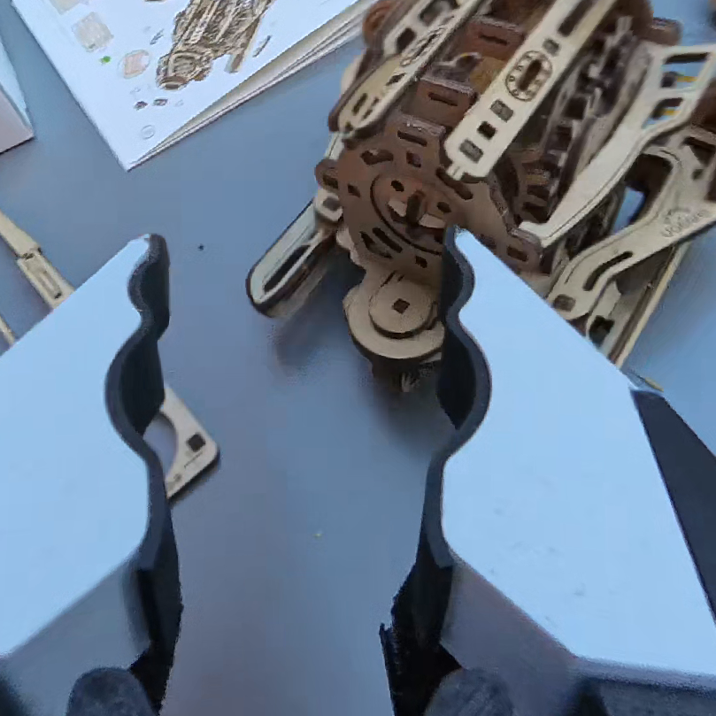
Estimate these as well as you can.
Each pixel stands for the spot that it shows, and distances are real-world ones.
The distance separating the spot at pixel 342,367 and the spot at pixel 404,255 is roughly 4.6 cm.
From the spot at pixel 73,523 to the spot at pixel 568,655 it is 5.0 cm.
With the spot at pixel 404,255 set to zero depth, the spot at pixel 159,146 sits at 8.3 cm.
Looking at the spot at pixel 575,250 and the spot at pixel 568,655, what sits nearer the lens is the spot at pixel 568,655.
